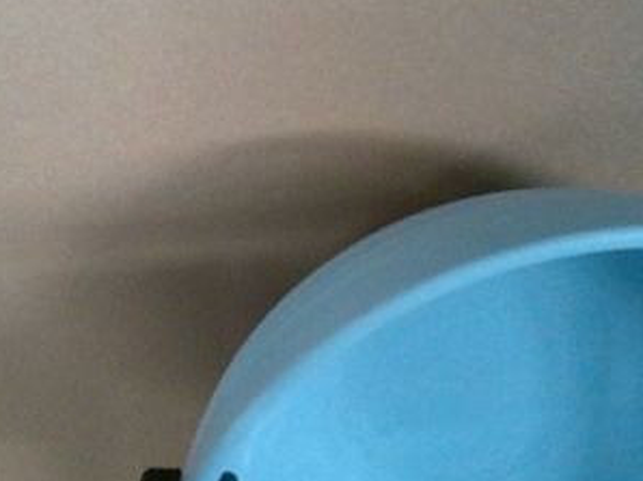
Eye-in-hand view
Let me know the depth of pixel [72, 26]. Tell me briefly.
Pixel [72, 26] is at a depth of 15.0 centimetres.
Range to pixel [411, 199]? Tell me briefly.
Pixel [411, 199] has a depth from the camera of 17.3 centimetres.
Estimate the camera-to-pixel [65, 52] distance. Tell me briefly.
The distance from the camera to pixel [65, 52] is 15.2 centimetres.
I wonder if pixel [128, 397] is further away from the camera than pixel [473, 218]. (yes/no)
Yes.
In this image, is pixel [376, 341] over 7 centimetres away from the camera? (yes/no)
Yes.
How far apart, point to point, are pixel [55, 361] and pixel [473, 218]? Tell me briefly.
The segment joining pixel [55, 361] and pixel [473, 218] has a length of 10.2 centimetres.
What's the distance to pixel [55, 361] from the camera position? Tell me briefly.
The depth of pixel [55, 361] is 18.2 centimetres.
